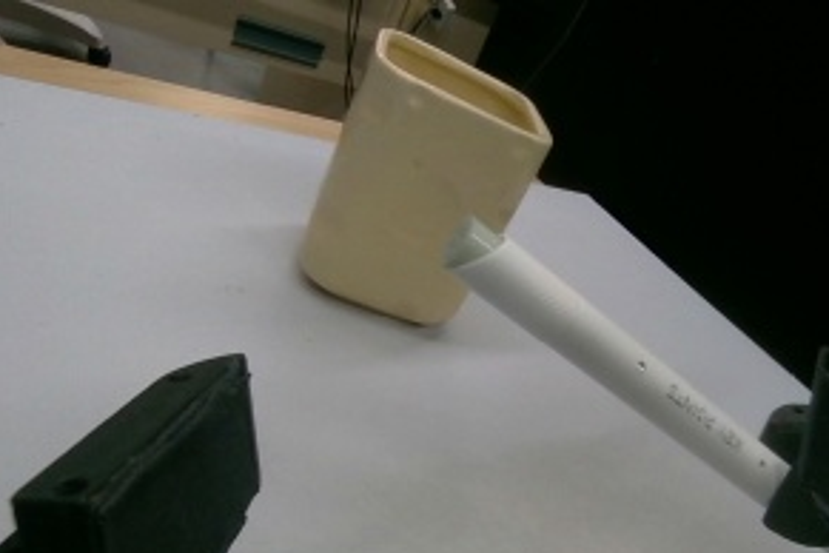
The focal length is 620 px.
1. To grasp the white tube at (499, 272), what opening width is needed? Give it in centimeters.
Around 1.0 cm.
